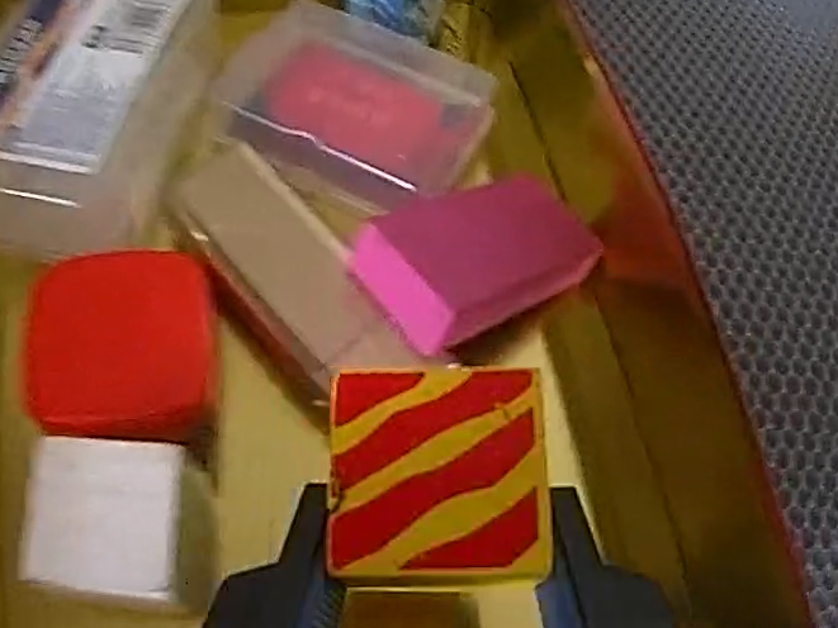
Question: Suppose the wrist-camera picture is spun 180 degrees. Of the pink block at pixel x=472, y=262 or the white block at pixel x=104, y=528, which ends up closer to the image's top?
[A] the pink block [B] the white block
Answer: B

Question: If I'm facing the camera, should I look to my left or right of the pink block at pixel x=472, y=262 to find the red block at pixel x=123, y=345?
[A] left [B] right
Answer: B

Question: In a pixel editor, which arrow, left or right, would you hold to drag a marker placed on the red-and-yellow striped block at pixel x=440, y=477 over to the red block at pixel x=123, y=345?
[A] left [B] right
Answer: A

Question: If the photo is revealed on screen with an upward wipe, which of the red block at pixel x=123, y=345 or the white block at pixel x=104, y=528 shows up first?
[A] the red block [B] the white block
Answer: B

